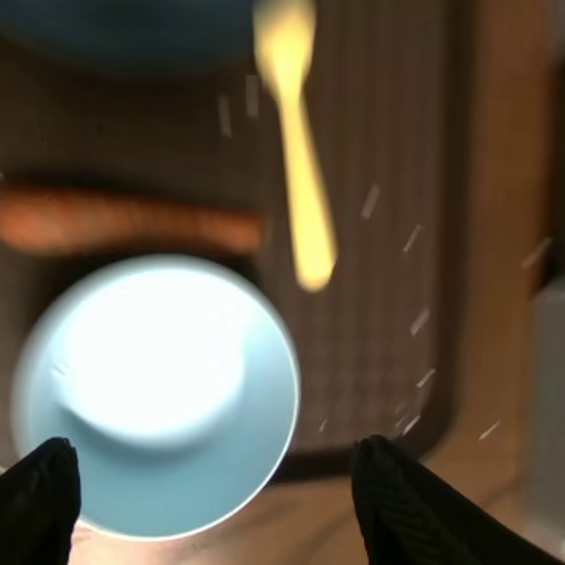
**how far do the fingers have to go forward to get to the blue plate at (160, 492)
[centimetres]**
11

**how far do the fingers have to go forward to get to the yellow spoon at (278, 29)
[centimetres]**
22

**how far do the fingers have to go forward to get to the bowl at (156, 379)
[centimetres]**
14

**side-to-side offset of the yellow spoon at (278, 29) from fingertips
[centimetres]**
3 to the right

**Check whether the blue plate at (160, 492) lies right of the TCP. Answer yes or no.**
no

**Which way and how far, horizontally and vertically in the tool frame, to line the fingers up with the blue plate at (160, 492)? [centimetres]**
2 to the left; 13 down

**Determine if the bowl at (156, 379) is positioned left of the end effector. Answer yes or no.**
yes

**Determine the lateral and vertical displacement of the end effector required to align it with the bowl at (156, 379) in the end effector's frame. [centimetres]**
3 to the left; 9 down

